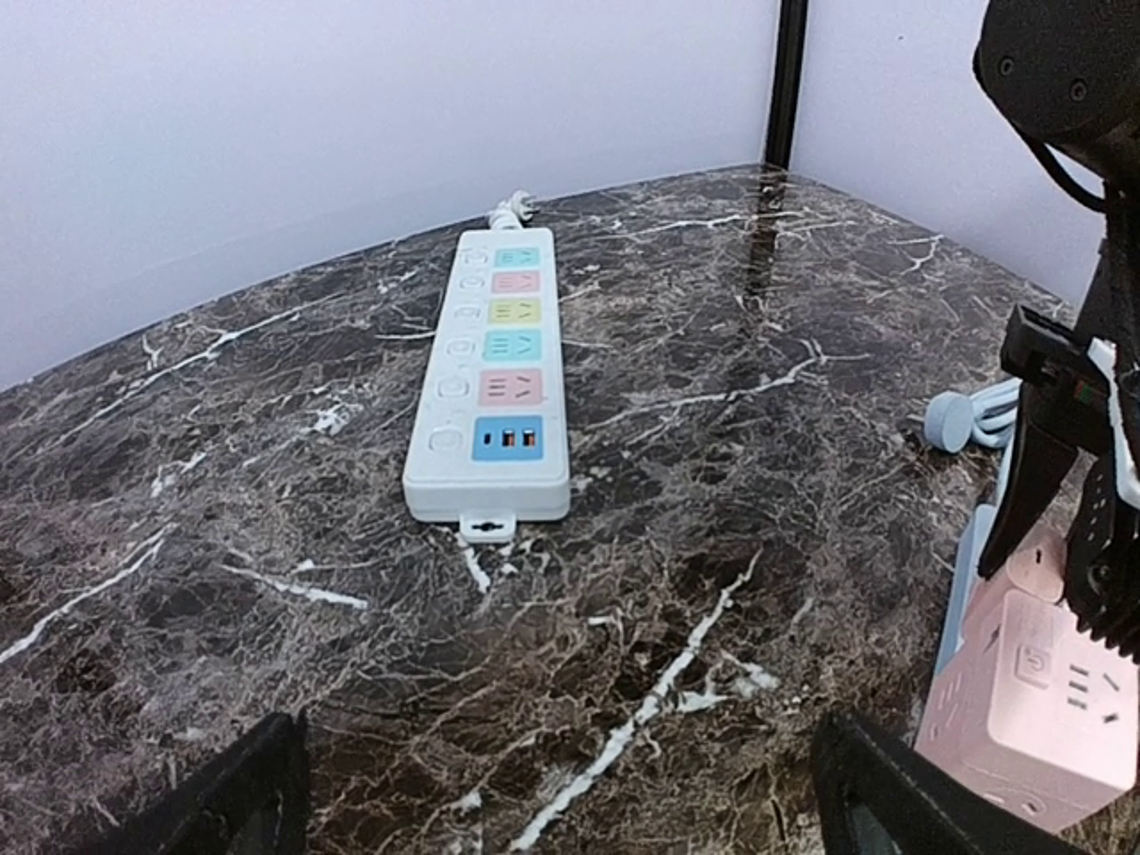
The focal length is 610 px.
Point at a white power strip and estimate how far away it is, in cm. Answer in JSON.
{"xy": [488, 455], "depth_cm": 29.0}
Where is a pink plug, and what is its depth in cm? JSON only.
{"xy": [1030, 713], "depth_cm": 12.2}
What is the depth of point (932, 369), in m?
0.40
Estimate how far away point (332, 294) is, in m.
0.49
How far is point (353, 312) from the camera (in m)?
0.46
